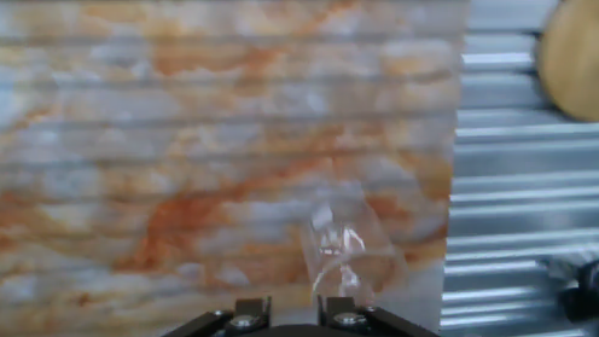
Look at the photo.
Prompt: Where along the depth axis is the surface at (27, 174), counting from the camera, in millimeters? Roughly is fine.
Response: 529

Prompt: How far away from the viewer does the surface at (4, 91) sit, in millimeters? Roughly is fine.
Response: 493

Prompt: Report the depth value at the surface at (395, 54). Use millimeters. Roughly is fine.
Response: 524

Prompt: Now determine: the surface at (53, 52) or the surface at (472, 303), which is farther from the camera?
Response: surface at (472, 303)

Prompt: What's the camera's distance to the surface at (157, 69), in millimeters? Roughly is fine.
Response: 502

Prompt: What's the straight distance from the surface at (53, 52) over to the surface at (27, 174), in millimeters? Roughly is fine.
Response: 125

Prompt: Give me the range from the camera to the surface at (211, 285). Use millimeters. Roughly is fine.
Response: 611

